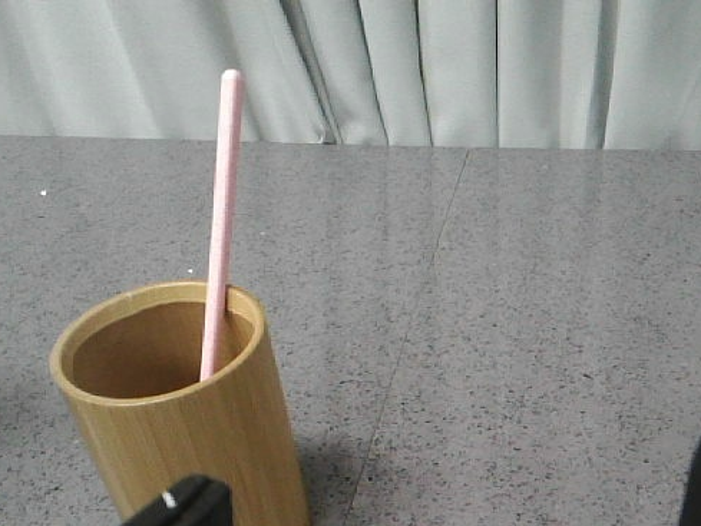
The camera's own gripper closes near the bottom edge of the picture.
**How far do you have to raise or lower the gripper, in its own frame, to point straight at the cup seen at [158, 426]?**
2.1 in down

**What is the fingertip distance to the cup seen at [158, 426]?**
around 6.9 in

